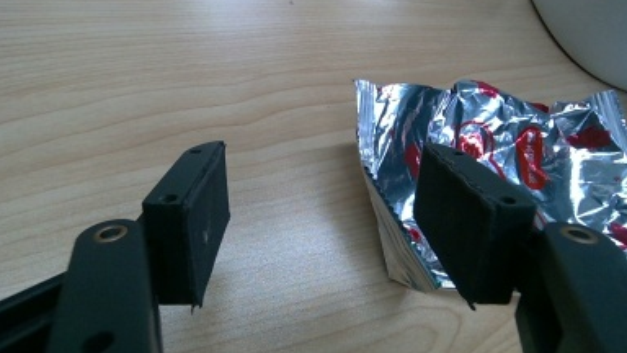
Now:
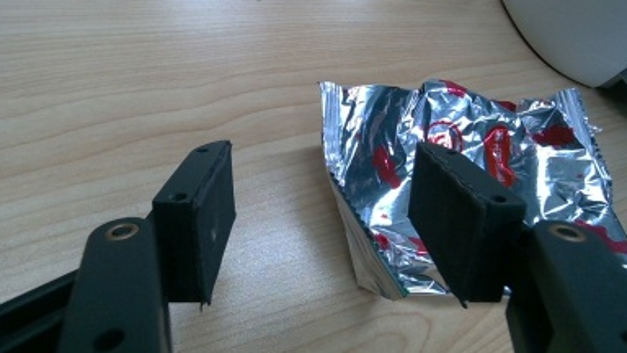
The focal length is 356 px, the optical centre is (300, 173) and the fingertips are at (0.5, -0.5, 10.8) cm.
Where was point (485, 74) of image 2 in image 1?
[518, 76]
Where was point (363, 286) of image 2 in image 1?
[394, 279]
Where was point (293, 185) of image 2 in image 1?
[326, 179]
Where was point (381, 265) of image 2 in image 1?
[414, 258]
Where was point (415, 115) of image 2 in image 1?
[446, 114]
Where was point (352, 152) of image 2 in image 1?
[385, 149]
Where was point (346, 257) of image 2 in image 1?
[378, 250]
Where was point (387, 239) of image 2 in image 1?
[419, 233]
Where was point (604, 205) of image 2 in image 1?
out of view
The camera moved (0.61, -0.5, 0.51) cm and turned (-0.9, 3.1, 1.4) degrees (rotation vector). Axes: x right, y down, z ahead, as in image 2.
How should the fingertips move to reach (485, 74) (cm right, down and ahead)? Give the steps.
In image 1: (518, 76)
Lens distortion: small
Corrected for the turn = (518, 76) rotated by (0.9, -3.1, -1.4) degrees = (491, 68)
Shift in x = 491 - 485 = 6 px, too small to triangulate
Estimated depth ≈ 24.4 cm
Right of the camera ≈ 12.8 cm
Down from the camera ≈ -6.9 cm
From the fingertips = (right, down, depth) - fingertips = (12.8, -6.9, 24.4) - (0.5, -0.5, 10.8) = (12.3, -6.4, 13.6) cm
Would the fingertips close on that exact spot? no
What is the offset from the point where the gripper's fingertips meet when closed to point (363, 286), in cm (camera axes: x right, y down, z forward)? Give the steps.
In image 1: (394, 279)
Lens distortion: small
Corrected for the turn = (394, 279) rotated by (0.9, -3.1, -1.4) degrees = (376, 270)
Shift in y = 270 - 286 = -16 px
Pixels from centre = 270 - 173 = 97 px
Depth = (focal length × move down - pixels from centre × move ahead) / shift = (356 × (-0.5) - 97 × 0.51) / (-16) = (-178 - 49.47) / (-16) = -227.47 / (-16) = 14.2 cm
Right of the camera = (x - centre x) × depth / focal length = (363 - 300) × 14.2 / 356 = 2.5 cm
Down from the camera = (y - centre y) × depth / focal length = (286 - 173) × 14.2 / 356 = 4.5 cm
From the fingertips = (right, down, depth) - fingertips = (2.5, 4.5, 14.2) - (0.5, -0.5, 10.8) = (2.0, 5.0, 3.4) cm
Would the fingertips close on that exact spot? no
